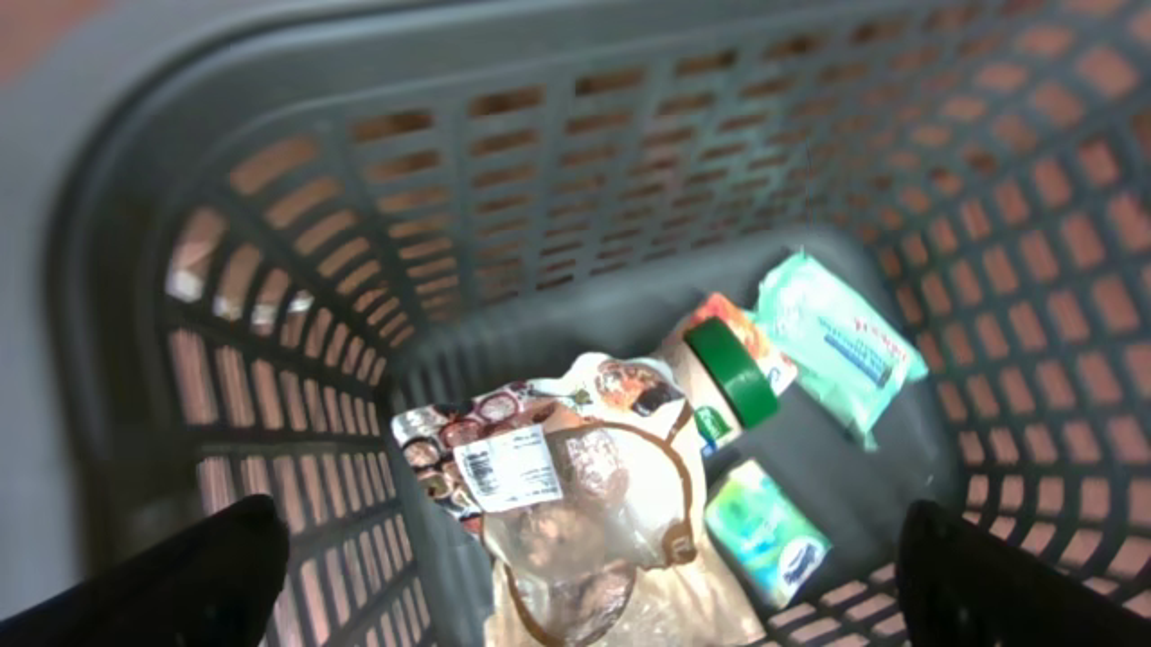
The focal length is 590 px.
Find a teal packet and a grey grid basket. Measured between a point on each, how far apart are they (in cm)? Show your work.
Teal packet: pixel (820, 322), depth ≈ 39.1 cm
Grey grid basket: pixel (369, 171), depth ≈ 19.8 cm
Difference across the image ≈ 23.9 cm
Depth difference = 39.1 - 19.8 = 19.3 cm
Straight-line distance = √(difference across the image² + depth difference²) = √(23.9² + 19.3²) = 30.7 cm
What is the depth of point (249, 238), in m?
0.183
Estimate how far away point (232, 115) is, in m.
0.149
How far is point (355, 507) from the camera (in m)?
0.258
